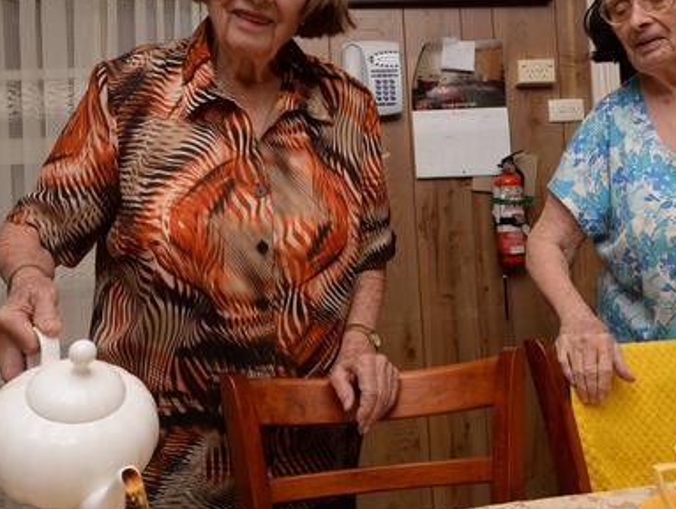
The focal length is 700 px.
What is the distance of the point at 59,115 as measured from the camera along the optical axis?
227cm

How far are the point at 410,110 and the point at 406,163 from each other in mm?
184

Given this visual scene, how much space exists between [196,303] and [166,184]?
183mm

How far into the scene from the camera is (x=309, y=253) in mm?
1111

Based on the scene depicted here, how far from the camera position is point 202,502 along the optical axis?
1.08m

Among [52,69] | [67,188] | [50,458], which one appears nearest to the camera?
[50,458]

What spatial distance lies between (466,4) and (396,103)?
445 mm

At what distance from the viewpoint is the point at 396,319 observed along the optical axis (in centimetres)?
245

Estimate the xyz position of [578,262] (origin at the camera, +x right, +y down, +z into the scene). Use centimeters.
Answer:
(86, 3, 253)

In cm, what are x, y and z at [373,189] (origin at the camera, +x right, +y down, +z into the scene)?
(6, -12, 124)

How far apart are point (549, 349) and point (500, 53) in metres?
1.67

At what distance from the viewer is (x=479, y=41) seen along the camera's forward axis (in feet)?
7.95

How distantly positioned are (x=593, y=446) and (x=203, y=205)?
64 cm

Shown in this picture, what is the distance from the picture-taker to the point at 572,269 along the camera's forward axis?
8.32 feet

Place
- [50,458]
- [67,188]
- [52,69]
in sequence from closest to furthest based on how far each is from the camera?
[50,458] < [67,188] < [52,69]

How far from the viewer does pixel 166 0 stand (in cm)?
229

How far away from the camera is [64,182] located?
1.06 m

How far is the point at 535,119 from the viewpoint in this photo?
97.0 inches

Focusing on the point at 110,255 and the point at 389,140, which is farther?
the point at 389,140

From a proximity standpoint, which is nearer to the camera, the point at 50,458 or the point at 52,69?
the point at 50,458

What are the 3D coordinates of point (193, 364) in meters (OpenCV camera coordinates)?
(-0.22, 0.16, 1.08)

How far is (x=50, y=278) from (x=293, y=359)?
39cm

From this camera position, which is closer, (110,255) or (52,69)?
(110,255)
